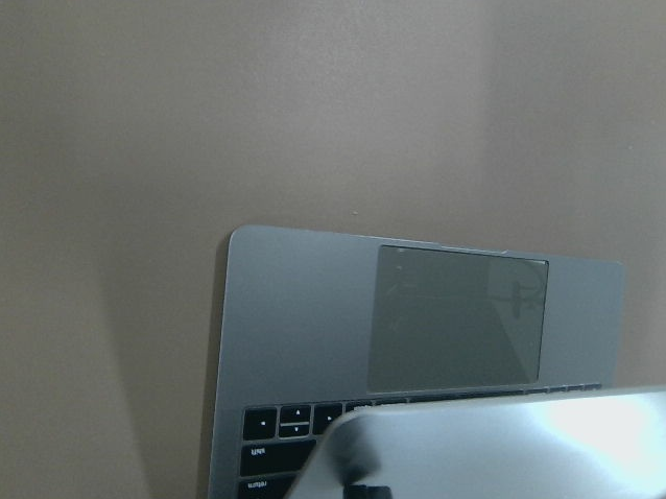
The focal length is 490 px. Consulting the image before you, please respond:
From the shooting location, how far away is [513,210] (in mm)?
328

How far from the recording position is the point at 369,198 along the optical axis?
280mm

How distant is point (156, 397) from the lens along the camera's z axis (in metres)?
0.235

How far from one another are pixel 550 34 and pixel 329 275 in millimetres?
232

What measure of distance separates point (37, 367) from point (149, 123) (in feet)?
0.395

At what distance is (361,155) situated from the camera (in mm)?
276

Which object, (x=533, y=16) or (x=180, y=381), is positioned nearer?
(x=180, y=381)

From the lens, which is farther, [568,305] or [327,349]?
[568,305]

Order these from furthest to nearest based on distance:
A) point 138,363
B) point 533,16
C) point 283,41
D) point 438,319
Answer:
1. point 533,16
2. point 438,319
3. point 283,41
4. point 138,363

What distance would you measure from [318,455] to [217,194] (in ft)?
0.431

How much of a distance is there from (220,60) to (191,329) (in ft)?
0.439

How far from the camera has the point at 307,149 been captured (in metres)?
0.262

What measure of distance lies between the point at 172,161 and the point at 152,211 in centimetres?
2.6

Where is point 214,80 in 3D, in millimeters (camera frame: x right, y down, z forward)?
(-58, -83, 239)

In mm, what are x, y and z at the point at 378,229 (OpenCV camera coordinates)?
(26, -12, 283)

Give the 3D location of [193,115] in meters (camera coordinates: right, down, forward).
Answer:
(-0.067, -0.065, 0.236)

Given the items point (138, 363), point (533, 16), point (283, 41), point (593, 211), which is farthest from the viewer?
point (593, 211)

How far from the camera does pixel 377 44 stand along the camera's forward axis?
27.7 centimetres

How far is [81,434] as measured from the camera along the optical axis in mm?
222

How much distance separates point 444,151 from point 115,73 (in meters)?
0.187

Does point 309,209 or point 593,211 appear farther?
point 593,211

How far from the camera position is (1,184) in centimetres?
20.4

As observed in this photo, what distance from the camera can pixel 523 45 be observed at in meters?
0.324
